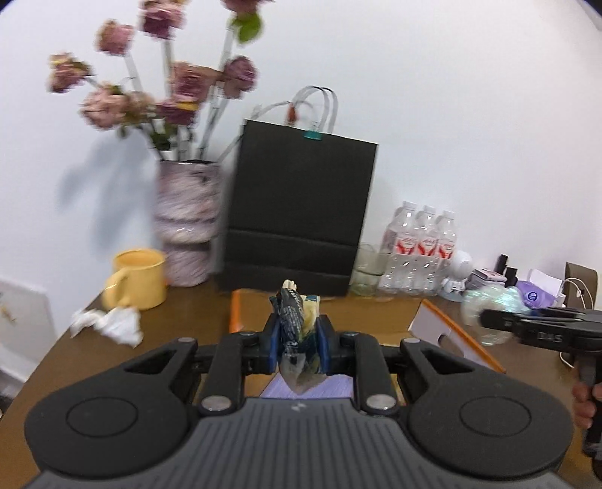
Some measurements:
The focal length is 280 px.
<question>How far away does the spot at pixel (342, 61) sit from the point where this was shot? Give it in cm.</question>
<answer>52.3 cm or so.</answer>
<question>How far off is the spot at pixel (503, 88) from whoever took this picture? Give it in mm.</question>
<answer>I'd estimate 582 mm.</answer>
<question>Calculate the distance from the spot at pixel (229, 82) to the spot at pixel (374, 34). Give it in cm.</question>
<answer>~41.4 cm</answer>
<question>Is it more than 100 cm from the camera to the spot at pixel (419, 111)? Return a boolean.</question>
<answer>false</answer>
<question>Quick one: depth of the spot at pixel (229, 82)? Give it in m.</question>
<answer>Looks like 0.363 m.</answer>
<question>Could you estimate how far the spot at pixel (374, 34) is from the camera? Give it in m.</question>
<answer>0.506 m, roughly.</answer>
